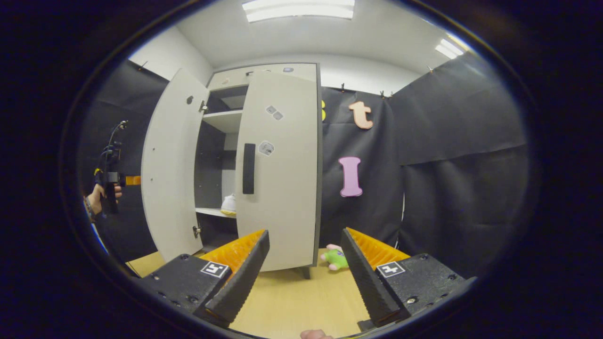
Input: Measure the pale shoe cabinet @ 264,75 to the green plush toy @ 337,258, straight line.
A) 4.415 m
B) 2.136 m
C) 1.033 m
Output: C) 1.033 m
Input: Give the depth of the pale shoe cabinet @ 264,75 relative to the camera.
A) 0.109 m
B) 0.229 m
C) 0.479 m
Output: C) 0.479 m
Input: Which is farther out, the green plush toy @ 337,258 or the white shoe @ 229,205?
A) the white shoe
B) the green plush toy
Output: B) the green plush toy
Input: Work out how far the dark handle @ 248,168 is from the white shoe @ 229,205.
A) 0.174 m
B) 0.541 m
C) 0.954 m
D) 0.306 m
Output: A) 0.174 m
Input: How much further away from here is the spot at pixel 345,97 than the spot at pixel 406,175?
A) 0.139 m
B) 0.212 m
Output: B) 0.212 m
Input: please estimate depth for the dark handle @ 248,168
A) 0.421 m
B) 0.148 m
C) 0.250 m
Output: A) 0.421 m
